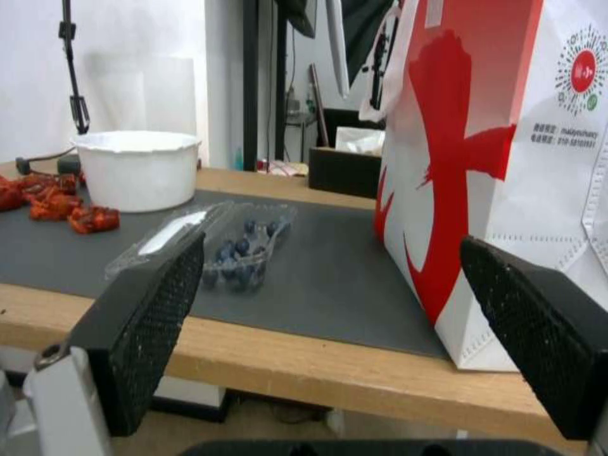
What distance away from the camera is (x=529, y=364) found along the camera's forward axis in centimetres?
8.4

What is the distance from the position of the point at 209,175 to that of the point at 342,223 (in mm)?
443

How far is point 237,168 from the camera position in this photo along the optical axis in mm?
1157

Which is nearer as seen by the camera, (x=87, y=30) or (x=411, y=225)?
(x=411, y=225)

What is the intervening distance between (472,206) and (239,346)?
0.220 metres

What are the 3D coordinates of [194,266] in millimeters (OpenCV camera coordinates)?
(-41, 9, 113)

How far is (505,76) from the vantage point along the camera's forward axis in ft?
0.718

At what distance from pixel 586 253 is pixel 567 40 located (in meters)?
0.128

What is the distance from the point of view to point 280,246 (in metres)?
0.475

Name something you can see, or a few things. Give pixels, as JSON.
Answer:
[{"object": "container", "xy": [244, 249]}]

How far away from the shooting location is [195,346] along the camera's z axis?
0.923 feet

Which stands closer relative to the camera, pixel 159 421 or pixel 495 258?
pixel 495 258

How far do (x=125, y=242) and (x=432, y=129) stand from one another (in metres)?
0.428

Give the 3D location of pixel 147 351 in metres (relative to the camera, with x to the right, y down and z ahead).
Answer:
(-0.041, 0.023, 0.080)

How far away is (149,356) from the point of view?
3.18 inches

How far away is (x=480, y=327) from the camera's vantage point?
25.3cm

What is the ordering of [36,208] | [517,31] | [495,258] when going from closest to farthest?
[495,258] → [517,31] → [36,208]

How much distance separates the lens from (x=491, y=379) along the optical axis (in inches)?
10.19
